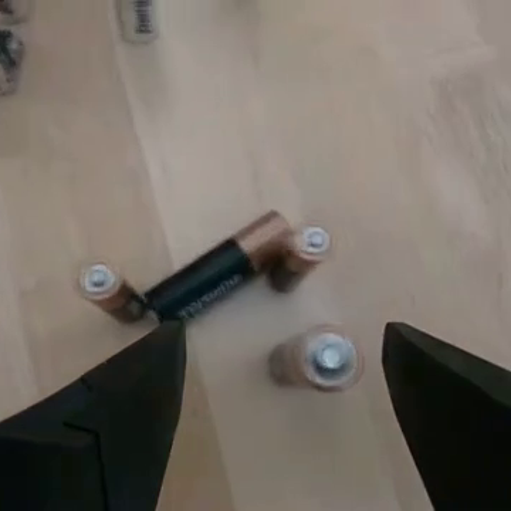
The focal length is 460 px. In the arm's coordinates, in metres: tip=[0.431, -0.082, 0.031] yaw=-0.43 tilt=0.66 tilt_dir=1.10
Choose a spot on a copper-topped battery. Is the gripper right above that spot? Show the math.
Copper-topped battery: pixel (105, 288)
Going straight down, the gripper lands at: (277, 348)
Error right in the picture ≈ -0.042 m
Error up in the picture ≈ 0.008 m
Picture right, in the arm's axes = (cos(yaw), sin(yaw)) = (cos(-0.43), sin(-0.43)) = (0.909, -0.417)
Picture up, in the arm's axes = (-sin(yaw), cos(yaw)) = (0.417, 0.909)
Move = error right × picture right + error up × picture up = -0.042 × (0.909, -0.417) + 0.008 × (0.417, 0.909) = (-0.035, 0.025) m
Goal = tip + move = (0.431, -0.082) + (-0.035, 0.025) = (0.396, -0.057) m
Length of the move = √((-0.035)² + 0.025²) = 0.043 m
Lined up (within 0.02 m)? 0.043 ≥ 0.02, so no
